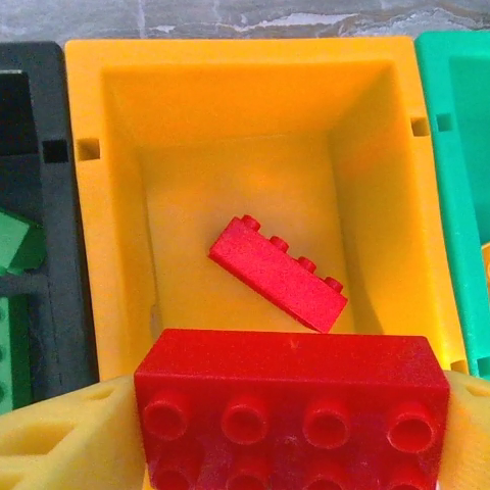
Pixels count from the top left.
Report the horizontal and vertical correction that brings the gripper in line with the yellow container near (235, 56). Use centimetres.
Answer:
The move is 2 cm to the left and 7 cm up.
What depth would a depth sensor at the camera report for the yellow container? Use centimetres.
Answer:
It's 13 cm away.
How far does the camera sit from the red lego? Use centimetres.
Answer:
Depth: 8 cm.
